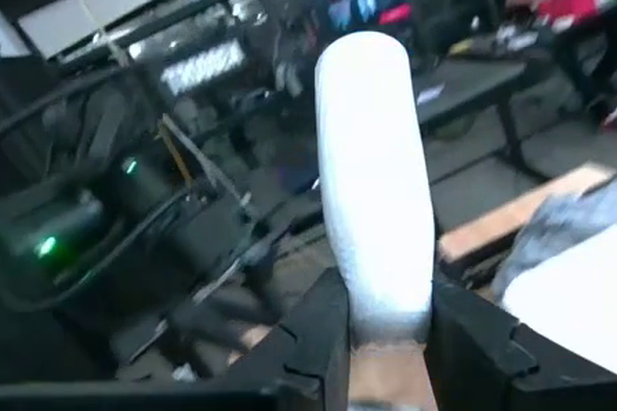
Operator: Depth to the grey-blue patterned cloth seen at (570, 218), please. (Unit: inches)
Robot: 22.6
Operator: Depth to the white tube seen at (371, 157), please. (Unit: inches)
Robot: 4.0
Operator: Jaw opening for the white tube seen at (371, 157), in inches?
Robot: 1.0
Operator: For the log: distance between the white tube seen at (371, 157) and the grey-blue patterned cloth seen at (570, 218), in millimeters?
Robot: 550
